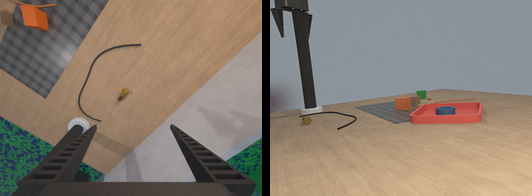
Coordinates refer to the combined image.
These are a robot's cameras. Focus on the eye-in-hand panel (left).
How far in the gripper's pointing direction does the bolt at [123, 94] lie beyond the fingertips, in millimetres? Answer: 255 millimetres
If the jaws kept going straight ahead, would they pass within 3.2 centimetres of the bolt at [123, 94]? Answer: nope
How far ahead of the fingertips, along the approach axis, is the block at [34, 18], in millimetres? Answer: 226 millimetres
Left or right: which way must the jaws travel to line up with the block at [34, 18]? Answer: left
